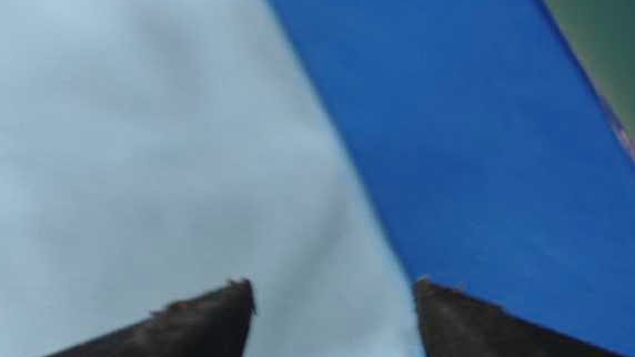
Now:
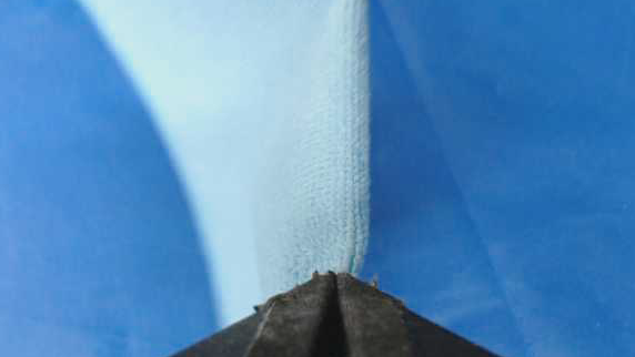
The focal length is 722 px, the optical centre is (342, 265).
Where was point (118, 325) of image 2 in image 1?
out of view
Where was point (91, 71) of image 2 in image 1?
out of view
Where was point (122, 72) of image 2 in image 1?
out of view
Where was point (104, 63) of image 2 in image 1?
out of view
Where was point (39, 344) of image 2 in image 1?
out of view
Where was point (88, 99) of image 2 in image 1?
out of view
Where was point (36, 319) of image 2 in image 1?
out of view
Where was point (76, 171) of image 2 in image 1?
out of view
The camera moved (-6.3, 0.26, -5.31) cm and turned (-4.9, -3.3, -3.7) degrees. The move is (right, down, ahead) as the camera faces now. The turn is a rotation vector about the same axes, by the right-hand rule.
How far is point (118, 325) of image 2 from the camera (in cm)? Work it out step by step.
Match in image 1: out of view, so can't triangulate
Estimated depth: about 35.6 cm
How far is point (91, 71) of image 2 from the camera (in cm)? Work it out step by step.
Match in image 1: out of view, so can't triangulate
Estimated depth: about 39.8 cm
